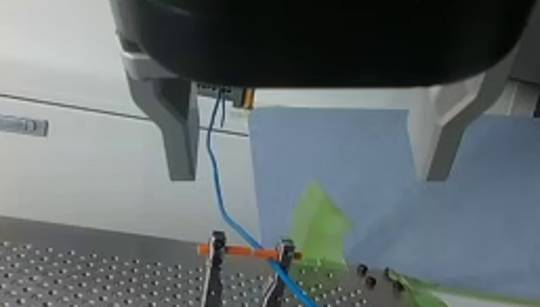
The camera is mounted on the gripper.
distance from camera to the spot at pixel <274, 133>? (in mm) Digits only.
1067
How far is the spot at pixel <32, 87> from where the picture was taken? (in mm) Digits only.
1083
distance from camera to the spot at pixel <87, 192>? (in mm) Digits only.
1110
